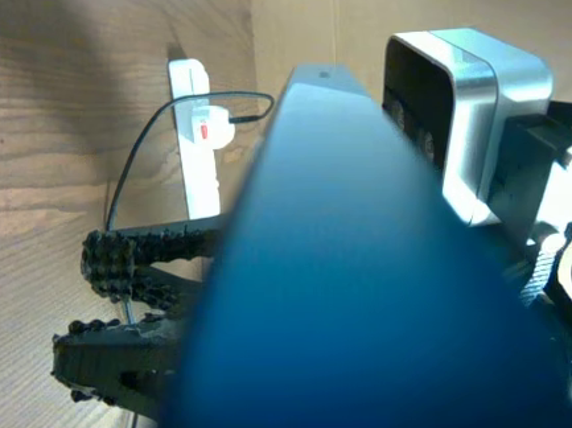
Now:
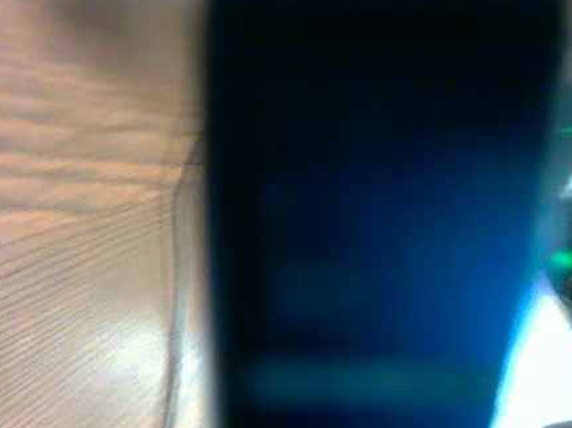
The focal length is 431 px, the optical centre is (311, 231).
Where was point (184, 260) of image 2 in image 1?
hidden
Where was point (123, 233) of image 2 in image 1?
[32, 260]
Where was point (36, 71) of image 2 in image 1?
out of view
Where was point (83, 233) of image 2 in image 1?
out of view
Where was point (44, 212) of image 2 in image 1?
out of view
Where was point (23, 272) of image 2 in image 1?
out of view
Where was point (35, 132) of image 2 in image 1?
out of view
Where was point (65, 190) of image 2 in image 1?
out of view
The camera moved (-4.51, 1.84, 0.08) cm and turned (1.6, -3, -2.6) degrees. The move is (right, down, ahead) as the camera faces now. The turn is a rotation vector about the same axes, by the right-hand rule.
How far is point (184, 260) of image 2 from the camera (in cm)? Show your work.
In image 1: hidden, so can't triangulate
Estimated depth ≈ 39.7 cm
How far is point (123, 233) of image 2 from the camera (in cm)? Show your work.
In image 1: (32, 260)
Lens distortion: small
With the camera's turn undone = (32, 260) rotated by (-1.6, 3, 2.6) degrees = (61, 259)
Parallax in x = 61 − 123 = -62 px
Pixels from centre = 61 − 311 = -250 px
Depth = (focal length × move right − pixels from centre × move ahead) / parallax = (431 × (-4.51) − (-250) × 0.08) / (-62) = (-1943.81 − (-20)) / (-62) = -1923.81 / (-62) = 31.0 cm
